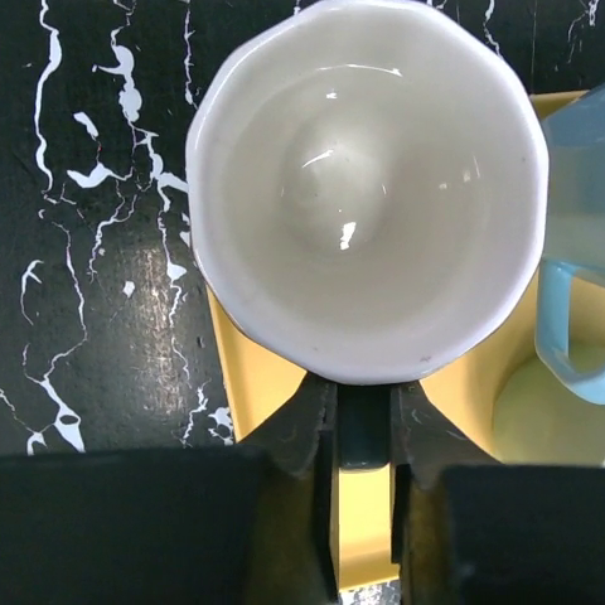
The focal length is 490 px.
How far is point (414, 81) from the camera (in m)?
0.12
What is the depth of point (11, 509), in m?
0.03
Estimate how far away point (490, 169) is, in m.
0.12
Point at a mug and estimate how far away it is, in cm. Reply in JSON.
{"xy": [367, 154], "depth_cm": 14.2}
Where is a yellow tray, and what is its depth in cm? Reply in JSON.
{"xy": [257, 377], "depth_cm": 22.3}
